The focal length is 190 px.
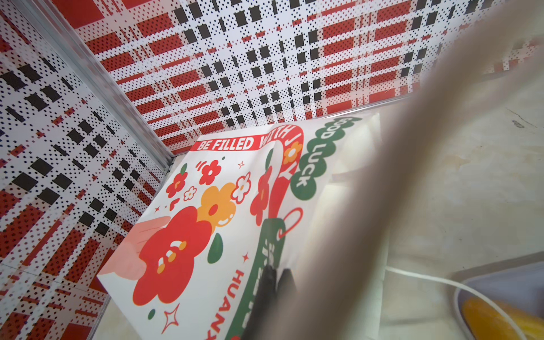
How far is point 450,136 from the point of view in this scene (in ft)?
1.181

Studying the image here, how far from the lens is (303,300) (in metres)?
0.139

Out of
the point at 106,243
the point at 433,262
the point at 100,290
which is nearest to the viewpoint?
the point at 433,262

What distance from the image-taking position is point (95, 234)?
370 millimetres

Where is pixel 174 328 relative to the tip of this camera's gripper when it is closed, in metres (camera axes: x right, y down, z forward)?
(-0.063, 0.044, 0.025)

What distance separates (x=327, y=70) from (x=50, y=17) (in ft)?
1.806

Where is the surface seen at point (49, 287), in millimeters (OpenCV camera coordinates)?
(-349, 172, 294)

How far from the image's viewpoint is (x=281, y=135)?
157 millimetres

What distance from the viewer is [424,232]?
0.865ft

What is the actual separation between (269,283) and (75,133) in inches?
19.48

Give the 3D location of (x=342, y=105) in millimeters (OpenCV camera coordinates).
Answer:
(190, -164, 538)

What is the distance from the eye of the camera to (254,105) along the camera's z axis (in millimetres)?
515

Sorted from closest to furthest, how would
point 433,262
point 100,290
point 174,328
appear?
point 174,328
point 433,262
point 100,290

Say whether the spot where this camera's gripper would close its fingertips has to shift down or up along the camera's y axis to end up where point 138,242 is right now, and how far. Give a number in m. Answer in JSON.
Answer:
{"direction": "down", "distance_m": 0.019}

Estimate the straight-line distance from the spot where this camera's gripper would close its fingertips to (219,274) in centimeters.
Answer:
4.6

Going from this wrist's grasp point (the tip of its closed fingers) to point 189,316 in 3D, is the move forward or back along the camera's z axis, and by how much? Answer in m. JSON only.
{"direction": "forward", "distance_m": 0.023}

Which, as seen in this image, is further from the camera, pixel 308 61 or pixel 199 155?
pixel 308 61

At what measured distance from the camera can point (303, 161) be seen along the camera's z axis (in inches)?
4.70

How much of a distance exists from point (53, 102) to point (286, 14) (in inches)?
18.27

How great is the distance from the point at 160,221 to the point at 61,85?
38.7 cm

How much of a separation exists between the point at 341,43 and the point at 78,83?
1.857ft

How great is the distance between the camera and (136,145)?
0.506 m

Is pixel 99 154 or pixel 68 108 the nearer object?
pixel 68 108

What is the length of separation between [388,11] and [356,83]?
0.474 ft

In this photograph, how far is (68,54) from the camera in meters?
0.367

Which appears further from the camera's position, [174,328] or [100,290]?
[100,290]

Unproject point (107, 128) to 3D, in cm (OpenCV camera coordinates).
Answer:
(-38.5, -8.5, 43.6)
